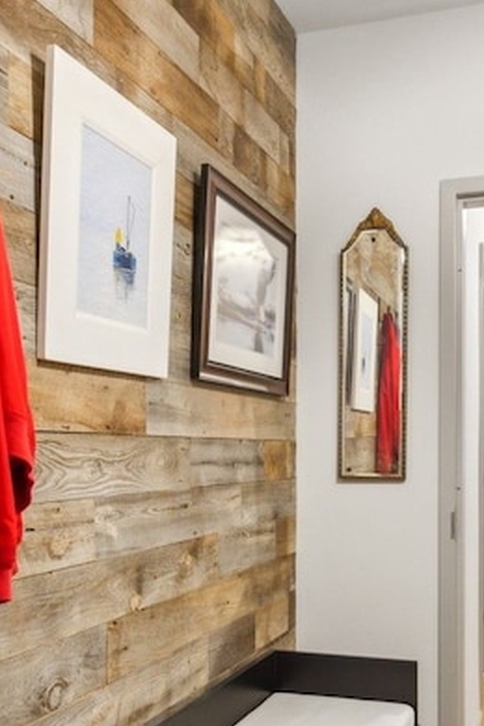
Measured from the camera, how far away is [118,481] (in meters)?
1.77

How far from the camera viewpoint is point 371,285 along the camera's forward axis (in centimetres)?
286

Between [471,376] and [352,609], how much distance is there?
4.15 ft

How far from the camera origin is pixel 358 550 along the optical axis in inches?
110

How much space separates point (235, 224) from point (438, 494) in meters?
1.10

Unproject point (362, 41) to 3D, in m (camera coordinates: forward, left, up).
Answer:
(3.01, -0.42, 1.08)

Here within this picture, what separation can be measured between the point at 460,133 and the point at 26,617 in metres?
2.11

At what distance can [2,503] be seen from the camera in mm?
1226

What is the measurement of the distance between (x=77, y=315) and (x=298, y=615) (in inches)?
63.9

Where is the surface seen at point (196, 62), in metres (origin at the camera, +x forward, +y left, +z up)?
(2.25, 0.11, 0.74)

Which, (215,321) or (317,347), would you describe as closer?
(215,321)

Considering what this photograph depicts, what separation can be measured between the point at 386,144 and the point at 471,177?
1.06 feet

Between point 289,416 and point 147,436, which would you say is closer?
point 147,436

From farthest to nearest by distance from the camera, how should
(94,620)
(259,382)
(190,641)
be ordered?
(259,382) > (190,641) > (94,620)

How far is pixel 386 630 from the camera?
2.72m

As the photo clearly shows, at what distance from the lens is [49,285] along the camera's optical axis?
1.56 meters

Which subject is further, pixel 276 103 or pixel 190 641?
pixel 276 103

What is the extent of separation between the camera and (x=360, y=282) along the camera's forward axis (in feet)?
9.43

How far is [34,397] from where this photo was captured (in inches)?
60.4

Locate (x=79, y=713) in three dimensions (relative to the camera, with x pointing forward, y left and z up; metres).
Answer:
(1.58, 0.31, -0.68)

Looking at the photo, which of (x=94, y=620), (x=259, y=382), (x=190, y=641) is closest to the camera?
(x=94, y=620)

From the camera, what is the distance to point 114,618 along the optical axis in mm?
1717

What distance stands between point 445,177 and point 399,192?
6.3 inches
